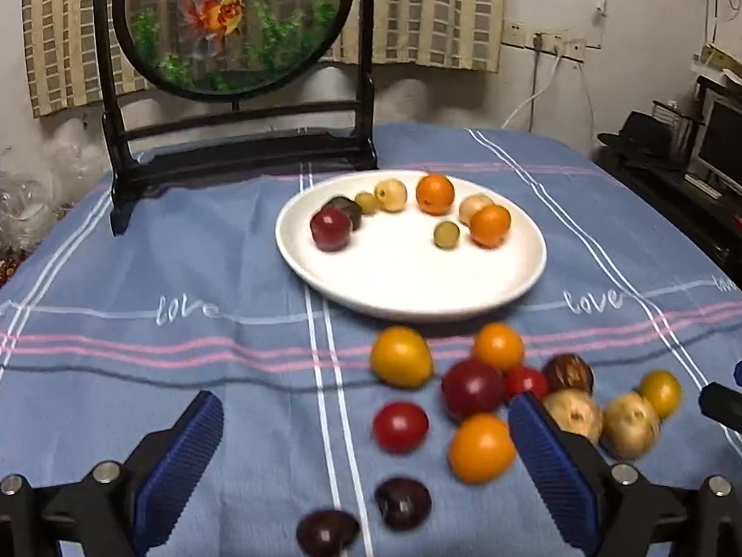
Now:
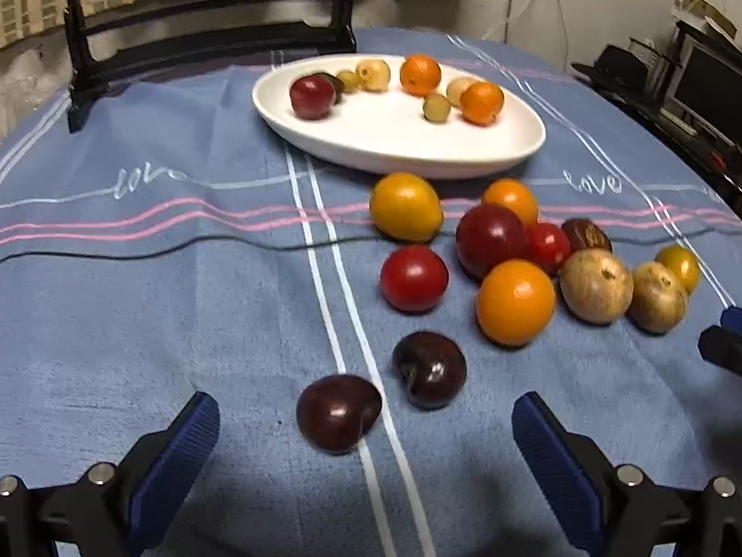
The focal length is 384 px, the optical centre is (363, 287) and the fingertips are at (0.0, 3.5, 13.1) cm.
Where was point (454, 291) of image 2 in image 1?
[435, 433]
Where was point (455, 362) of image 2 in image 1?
[422, 501]
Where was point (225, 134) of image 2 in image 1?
[252, 264]
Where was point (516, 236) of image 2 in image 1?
[492, 389]
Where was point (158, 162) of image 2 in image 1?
[194, 294]
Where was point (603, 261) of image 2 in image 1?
[574, 404]
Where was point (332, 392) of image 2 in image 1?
[321, 523]
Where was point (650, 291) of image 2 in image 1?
[621, 426]
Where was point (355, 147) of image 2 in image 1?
[364, 299]
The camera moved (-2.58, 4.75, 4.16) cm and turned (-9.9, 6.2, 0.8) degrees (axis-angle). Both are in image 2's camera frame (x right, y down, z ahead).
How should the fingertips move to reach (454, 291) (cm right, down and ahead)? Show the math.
Same point in image 1: (435, 433)
Lens distortion: too large to triangulate
Depth ≈ 19.7 cm
Right of the camera = (x − centre x) × depth ÷ focal length = (454 − 363) × 19.7 ÷ 384 = 4.7 cm
Down from the camera = (y − centre y) × depth ÷ focal length = (291 − 287) × 19.7 ÷ 384 = 0.2 cm
Offset = (right, down, depth) − fingertips = (4.7, 0.2, 19.7) − (0.0, 3.5, 13.1) = (4.7, -3.3, 6.6) cm
Would the fingertips close on that exact spot? no
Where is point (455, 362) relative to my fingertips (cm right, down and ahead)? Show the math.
Same point in image 1: (422, 501)
Lens distortion: significant, but it mostly cancels in the depth
Without the rotation = (422, 501) rotated by (9.9, -6.2, -0.8) degrees = (379, 419)
Parallax in x = 379 − 455 = -76 px
Pixels from centre = 379 − 363 = 16 px
Depth = (focal length × move right − pixels from centre × move ahead) ÷ parallax = (384 × (-2.58) − 16 × 4.16) ÷ (-76) = (-990.72 − 66.56) ÷ (-76) = -1057.28 ÷ (-76) = 13.9 cm
Right of the camera = (x − centre x) × depth ÷ focal length = (455 − 363) × 13.9 ÷ 384 = 3.3 cm
Down from the camera = (y − centre y) × depth ÷ focal length = (362 − 287) × 13.9 ÷ 384 = 2.7 cm
Offset = (right, down, depth) − fingertips = (3.3, 2.7, 13.9) − (0.0, 3.5, 13.1) = (3.3, -0.8, 0.8) cm
Would the fingertips close on that exact spot? maybe
